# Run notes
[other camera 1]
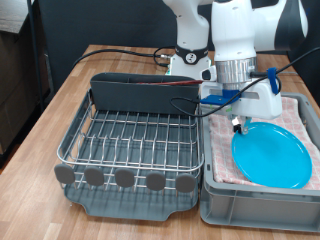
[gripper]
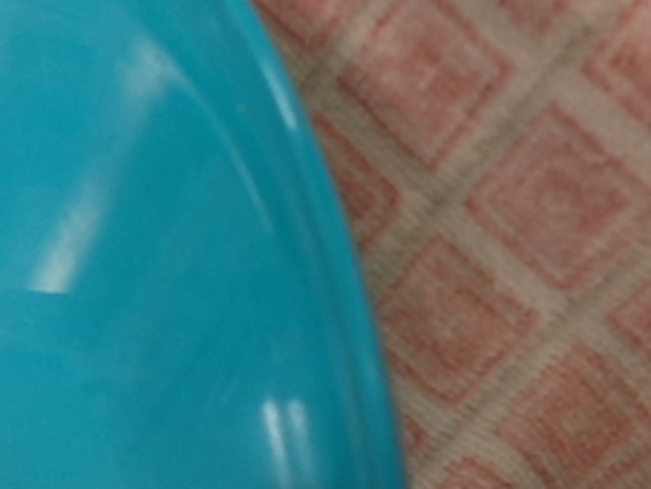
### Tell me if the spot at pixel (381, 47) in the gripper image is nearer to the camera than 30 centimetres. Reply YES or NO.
YES

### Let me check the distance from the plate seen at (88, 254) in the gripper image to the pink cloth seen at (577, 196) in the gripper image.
Approximately 6.9 centimetres.

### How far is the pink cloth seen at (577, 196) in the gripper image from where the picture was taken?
I'd say 10.4 centimetres.

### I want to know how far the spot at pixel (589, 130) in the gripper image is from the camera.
Approximately 10.1 centimetres.

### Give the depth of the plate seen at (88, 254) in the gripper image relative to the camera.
The camera is 12.8 centimetres from the plate seen at (88, 254) in the gripper image.

